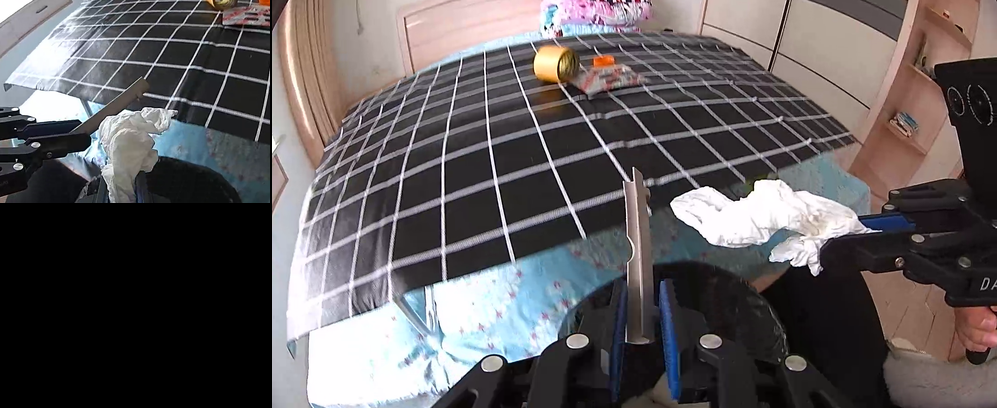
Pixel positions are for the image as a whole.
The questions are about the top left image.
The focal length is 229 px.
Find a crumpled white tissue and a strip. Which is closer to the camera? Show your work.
Crumpled white tissue: pixel (129, 143), depth ≈ 11.0 cm
Strip: pixel (120, 105), depth ≈ 19.5 cm
Compare the depths: 11.0 < 19.5
Closer: crumpled white tissue
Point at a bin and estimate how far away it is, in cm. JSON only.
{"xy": [202, 187], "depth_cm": 29.0}
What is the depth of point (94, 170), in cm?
60.6
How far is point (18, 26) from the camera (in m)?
1.362
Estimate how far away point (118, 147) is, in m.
0.109
